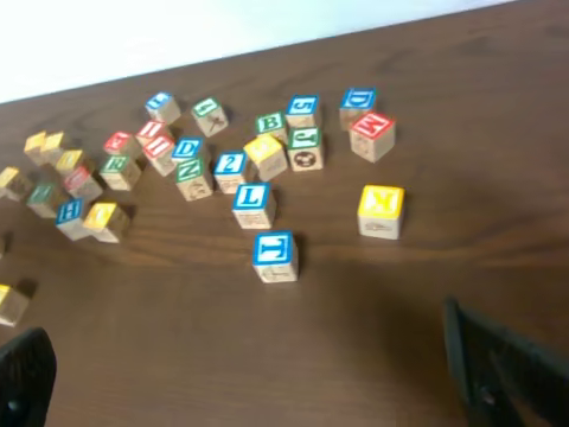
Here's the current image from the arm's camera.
Q: Which half of the photo should I crop off to remove the yellow block @ 381,202, left or right?
A: right
Q: If the arm on the image's right takes whichever of the two is further right, which does it take, the cube @ 255,205 or the yellow block @ 381,202?
A: the yellow block
